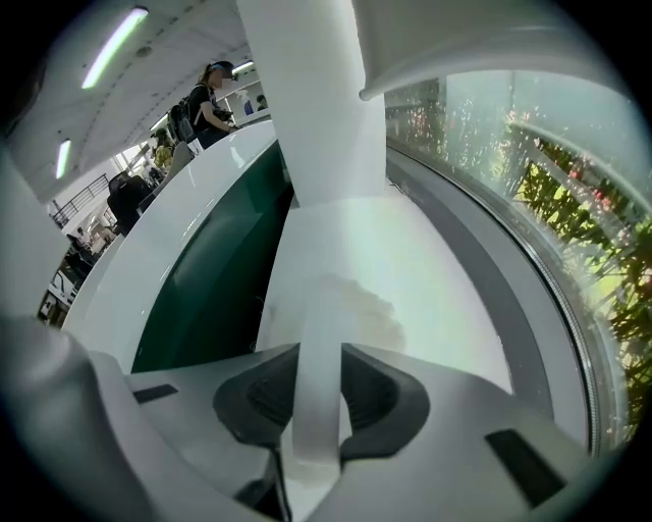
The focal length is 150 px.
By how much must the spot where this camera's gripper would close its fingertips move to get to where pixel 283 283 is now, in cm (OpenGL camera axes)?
(-4.9, 3.2, -9.5)

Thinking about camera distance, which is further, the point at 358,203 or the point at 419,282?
the point at 358,203

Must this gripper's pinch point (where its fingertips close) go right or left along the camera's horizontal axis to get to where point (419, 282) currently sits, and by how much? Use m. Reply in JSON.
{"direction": "right", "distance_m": 0.116}

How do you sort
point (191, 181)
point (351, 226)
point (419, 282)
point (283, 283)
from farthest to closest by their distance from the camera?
point (191, 181) > point (351, 226) > point (283, 283) > point (419, 282)

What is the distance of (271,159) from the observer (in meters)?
0.304

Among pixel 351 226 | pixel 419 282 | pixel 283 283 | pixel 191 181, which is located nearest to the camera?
pixel 419 282

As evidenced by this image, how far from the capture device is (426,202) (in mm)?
217

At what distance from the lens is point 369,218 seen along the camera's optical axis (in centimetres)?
25.7

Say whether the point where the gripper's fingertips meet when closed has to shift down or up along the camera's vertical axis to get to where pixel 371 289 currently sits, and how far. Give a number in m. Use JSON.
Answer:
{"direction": "up", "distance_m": 0.029}

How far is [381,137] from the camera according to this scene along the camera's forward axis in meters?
0.220

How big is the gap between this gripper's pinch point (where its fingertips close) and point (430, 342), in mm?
111

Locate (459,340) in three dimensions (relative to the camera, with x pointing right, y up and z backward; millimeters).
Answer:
(133, -71, -118)

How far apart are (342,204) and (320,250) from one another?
0.135 metres

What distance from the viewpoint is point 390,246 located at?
0.208m

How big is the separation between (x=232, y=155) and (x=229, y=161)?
3.7 cm

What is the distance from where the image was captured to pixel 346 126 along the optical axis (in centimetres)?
20.9

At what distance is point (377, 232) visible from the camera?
0.754 feet

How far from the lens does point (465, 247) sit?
0.148 metres

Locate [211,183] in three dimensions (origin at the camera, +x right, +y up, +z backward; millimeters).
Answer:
(-531, 395, -569)

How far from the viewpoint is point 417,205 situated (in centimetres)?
24.8

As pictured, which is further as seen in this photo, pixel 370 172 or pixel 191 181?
pixel 191 181

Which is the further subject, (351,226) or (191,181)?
(191,181)

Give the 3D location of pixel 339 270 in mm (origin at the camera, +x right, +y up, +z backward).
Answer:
(18, -3, -199)

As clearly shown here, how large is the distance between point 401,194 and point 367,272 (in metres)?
0.222

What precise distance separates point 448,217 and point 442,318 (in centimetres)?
13.2

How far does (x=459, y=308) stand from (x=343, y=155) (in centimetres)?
29.6

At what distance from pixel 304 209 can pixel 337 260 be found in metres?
0.171
